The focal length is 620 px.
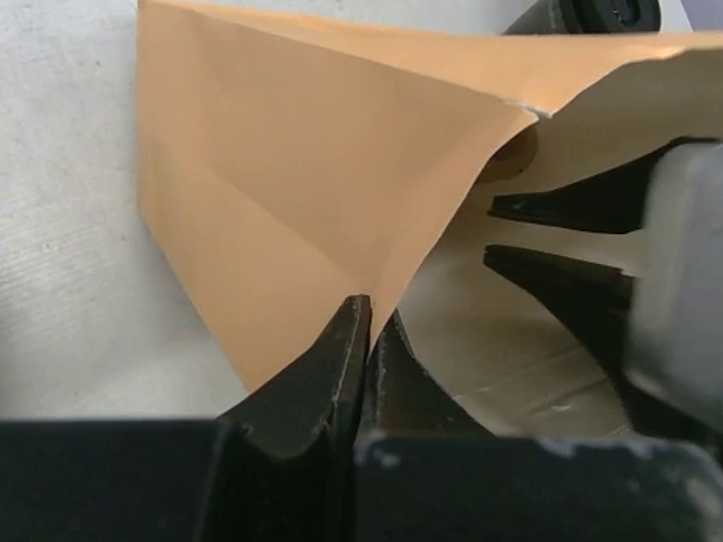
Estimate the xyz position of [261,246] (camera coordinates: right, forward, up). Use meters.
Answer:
(-0.033, 0.204, 0.008)

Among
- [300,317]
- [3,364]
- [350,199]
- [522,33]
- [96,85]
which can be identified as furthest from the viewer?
[522,33]

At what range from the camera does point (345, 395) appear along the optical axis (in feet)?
0.29

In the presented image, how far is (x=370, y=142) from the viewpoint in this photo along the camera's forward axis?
0.15m

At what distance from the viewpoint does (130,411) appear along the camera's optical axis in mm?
328

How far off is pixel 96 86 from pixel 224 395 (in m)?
0.18

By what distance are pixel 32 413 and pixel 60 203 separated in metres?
0.10

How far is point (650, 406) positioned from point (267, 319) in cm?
11.8

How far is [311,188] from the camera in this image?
0.17 m

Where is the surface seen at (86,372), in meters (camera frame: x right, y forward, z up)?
(-0.140, 0.320, -0.051)

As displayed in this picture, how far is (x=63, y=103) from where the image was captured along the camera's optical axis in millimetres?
331

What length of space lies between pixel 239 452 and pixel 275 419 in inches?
1.55

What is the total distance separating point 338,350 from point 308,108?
0.09m

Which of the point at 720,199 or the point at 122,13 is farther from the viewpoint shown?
the point at 122,13

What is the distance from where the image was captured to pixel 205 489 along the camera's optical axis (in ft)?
0.12

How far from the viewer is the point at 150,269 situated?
34.1 cm

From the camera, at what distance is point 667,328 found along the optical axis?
98 millimetres

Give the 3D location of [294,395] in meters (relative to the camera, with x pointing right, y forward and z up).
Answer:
(-0.009, 0.089, -0.018)

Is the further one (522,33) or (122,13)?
(522,33)

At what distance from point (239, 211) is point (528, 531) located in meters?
0.20

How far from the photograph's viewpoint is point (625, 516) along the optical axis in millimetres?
31

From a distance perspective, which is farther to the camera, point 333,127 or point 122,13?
point 122,13

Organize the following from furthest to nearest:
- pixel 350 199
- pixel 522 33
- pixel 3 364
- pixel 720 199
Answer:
pixel 522 33
pixel 3 364
pixel 350 199
pixel 720 199
